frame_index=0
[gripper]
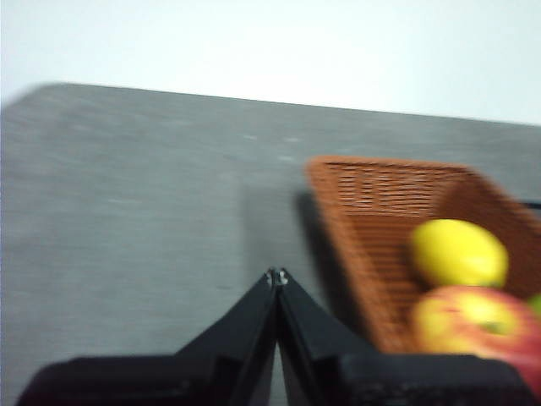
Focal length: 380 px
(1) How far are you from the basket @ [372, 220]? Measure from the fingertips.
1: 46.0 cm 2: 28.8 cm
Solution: 2
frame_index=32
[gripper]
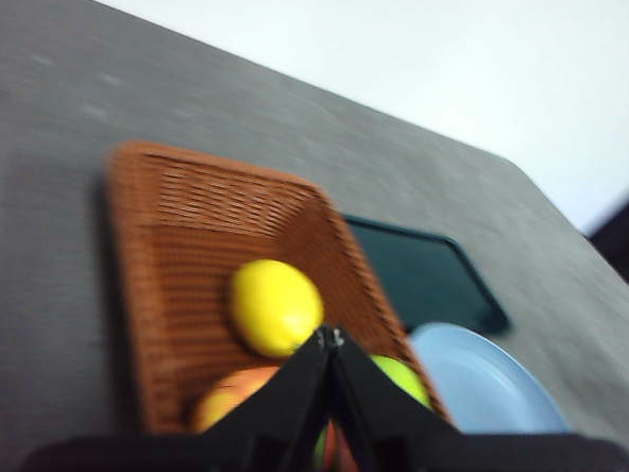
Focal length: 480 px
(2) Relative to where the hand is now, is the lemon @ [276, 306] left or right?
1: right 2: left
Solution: 2
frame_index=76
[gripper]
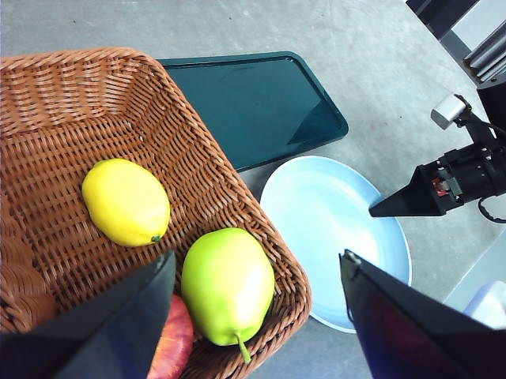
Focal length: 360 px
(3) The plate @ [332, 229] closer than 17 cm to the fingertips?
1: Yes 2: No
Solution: 2
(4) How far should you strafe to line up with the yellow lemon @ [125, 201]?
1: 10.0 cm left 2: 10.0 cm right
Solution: 1
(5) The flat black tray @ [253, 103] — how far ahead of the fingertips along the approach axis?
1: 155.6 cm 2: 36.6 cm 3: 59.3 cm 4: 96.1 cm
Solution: 2
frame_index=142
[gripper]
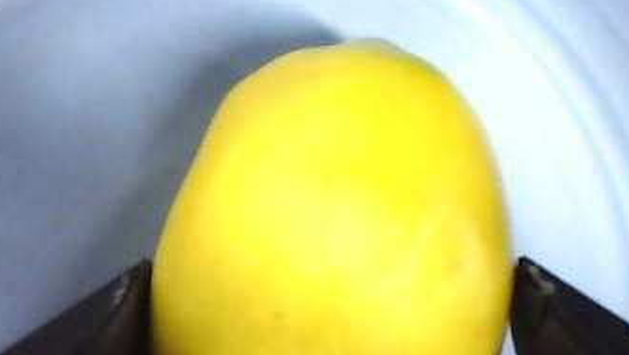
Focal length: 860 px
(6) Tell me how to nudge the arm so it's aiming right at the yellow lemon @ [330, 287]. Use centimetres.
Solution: 0.0 cm left, 1.8 cm up.
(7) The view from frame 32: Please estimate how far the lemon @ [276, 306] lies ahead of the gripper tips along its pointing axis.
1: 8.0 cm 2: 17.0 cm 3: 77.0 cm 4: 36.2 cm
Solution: 2
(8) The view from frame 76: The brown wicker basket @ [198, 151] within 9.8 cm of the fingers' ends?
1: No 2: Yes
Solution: 1
